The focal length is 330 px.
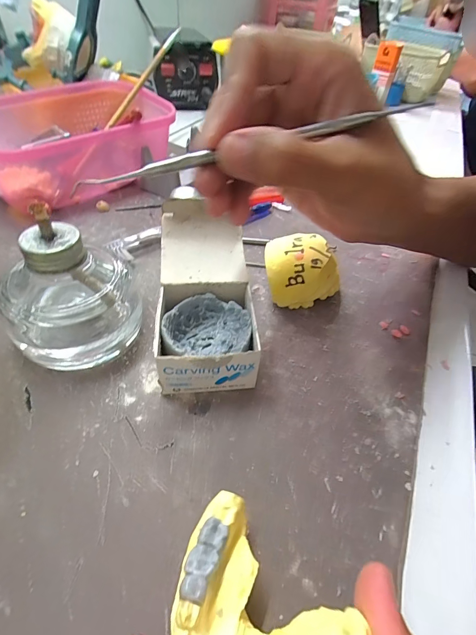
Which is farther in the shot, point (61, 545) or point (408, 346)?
point (408, 346)

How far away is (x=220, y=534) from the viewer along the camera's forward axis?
0.12 m

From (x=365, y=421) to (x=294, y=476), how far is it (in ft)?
0.17

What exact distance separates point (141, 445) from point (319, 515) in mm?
91

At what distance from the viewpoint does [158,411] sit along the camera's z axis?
0.18 metres

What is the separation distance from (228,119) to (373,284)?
0.18 m

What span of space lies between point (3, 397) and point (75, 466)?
0.06 metres

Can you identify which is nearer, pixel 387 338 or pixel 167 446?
pixel 167 446

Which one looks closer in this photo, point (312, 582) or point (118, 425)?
point (312, 582)

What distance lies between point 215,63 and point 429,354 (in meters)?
0.54

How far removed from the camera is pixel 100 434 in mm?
167

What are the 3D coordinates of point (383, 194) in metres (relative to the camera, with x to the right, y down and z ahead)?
(0.068, -0.057, 0.153)

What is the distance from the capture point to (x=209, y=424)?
17.6cm

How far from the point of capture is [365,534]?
0.477 feet

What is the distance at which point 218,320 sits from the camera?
207 millimetres

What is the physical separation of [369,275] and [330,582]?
0.21 m

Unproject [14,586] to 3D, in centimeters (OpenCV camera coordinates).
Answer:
(-8.5, 10.2, 12.5)

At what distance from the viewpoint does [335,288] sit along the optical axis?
243 mm

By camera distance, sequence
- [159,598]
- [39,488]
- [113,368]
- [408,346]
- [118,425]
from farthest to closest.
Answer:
[408,346] > [113,368] > [118,425] > [39,488] > [159,598]

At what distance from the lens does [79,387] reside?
0.18 meters

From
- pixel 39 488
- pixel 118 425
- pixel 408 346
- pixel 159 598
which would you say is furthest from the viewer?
pixel 408 346

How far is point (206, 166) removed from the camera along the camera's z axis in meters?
0.14

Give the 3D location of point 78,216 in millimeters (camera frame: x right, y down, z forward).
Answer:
(-148, -93, 304)
